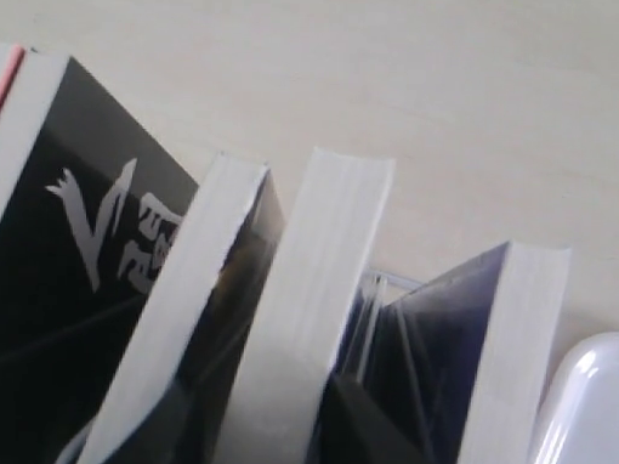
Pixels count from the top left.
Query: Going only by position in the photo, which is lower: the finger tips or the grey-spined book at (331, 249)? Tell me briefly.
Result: The finger tips are lower in the photo.
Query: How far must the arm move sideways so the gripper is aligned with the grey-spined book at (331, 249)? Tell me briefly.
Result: 1.3 cm right, approximately.
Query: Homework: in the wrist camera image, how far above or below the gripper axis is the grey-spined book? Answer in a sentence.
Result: You need 3.3 cm up.
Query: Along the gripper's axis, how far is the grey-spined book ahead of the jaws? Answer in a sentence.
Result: The grey-spined book is 0.7 cm ahead.
